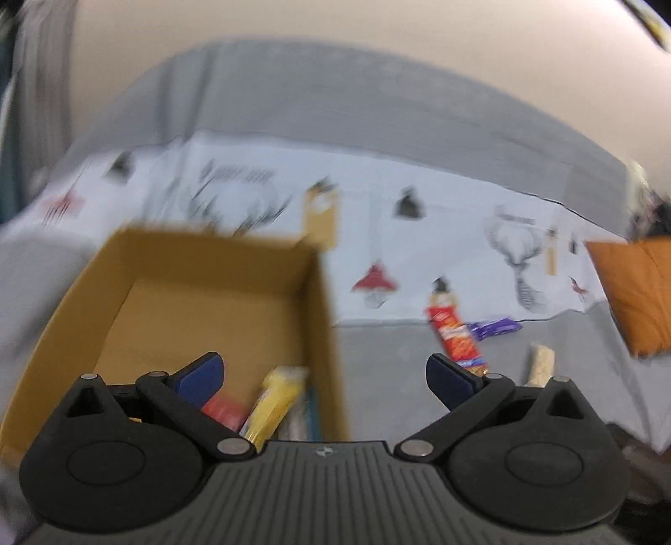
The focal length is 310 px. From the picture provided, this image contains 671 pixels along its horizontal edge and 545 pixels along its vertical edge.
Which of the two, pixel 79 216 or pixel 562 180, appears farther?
pixel 562 180

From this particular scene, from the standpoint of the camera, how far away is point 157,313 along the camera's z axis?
37.5 centimetres

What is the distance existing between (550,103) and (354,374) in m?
0.972

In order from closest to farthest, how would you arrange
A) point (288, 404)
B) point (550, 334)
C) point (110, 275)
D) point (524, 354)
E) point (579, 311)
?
point (288, 404), point (110, 275), point (524, 354), point (550, 334), point (579, 311)

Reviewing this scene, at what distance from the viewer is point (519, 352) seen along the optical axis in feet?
1.572

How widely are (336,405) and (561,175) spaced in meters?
0.850

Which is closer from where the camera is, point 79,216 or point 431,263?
point 79,216

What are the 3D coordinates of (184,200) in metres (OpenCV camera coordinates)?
(-0.247, -0.135, 0.481)

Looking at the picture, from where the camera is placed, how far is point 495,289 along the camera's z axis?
0.581 m

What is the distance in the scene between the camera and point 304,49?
1.705ft

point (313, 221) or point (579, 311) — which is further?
point (579, 311)

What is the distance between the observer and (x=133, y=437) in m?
0.057

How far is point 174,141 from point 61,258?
0.333 m

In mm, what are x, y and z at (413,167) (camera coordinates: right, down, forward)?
(166, -221, 573)

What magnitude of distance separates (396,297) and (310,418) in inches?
11.36

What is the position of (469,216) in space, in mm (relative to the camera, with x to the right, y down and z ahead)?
(292, -131, 596)

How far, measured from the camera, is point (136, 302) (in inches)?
14.86

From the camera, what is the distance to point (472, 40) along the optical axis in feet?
1.933

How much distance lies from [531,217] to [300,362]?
2.111ft

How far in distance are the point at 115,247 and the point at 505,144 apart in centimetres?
80.2

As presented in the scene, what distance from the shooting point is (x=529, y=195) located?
63.9 centimetres

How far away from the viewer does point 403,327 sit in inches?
19.32

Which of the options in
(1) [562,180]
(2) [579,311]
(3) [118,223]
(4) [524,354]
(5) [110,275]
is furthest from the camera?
(1) [562,180]
